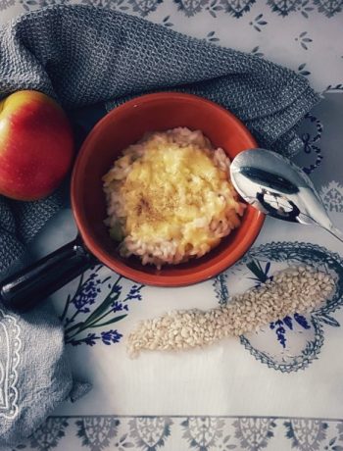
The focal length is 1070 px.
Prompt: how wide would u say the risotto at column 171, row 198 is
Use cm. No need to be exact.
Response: 10 centimeters

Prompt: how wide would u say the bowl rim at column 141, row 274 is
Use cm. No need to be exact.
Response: 13 centimeters

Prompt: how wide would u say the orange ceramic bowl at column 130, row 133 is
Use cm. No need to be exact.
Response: 13 centimeters

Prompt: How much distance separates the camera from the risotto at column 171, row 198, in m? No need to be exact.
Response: 0.73 meters

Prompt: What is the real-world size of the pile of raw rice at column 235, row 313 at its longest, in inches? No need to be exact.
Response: 6 inches

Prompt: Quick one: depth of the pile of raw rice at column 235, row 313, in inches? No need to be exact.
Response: 30 inches

